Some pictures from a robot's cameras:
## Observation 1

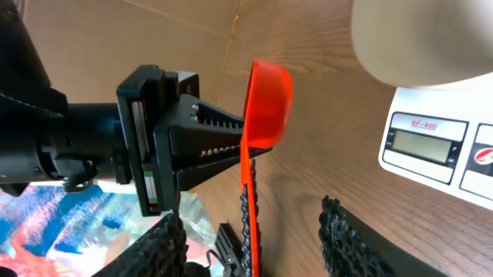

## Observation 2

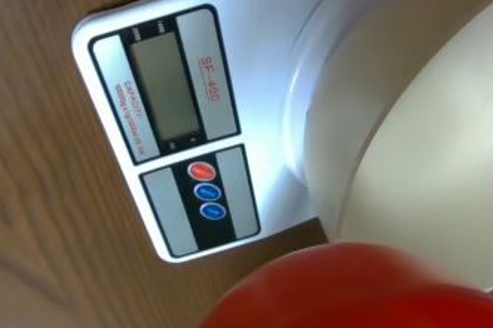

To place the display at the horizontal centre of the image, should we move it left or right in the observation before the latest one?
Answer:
left
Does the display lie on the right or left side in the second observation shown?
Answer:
left
